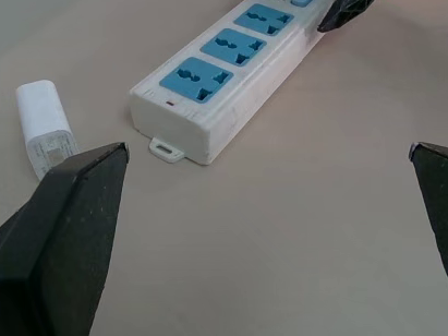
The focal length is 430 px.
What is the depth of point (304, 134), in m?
0.270
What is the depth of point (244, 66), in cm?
26.9
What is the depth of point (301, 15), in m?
0.309
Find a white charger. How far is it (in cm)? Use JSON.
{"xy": [49, 141], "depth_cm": 23.2}
